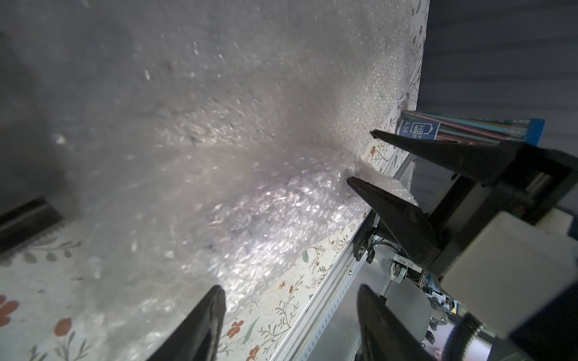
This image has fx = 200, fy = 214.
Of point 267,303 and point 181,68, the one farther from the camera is point 267,303.
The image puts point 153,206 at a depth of 12.5 cm.
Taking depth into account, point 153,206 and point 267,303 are 17.8 cm apart.
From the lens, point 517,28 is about 39.5 cm away.
